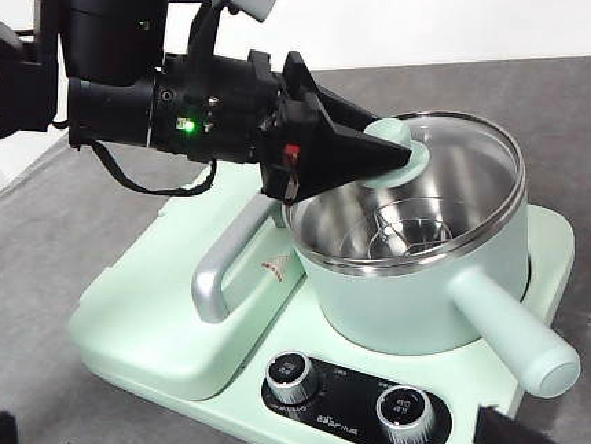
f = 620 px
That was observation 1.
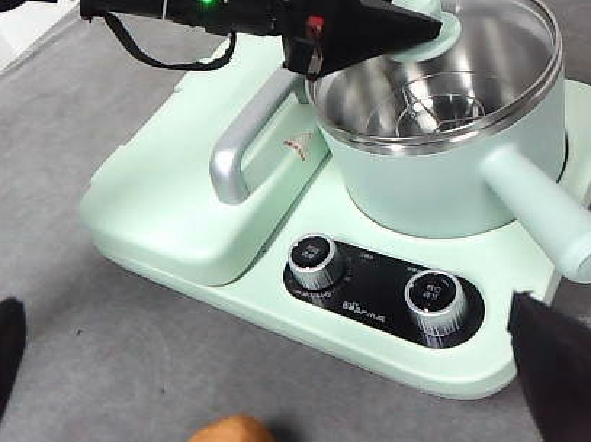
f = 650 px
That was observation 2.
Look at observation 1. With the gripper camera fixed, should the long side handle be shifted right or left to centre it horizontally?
Left
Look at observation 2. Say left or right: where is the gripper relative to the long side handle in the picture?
Left
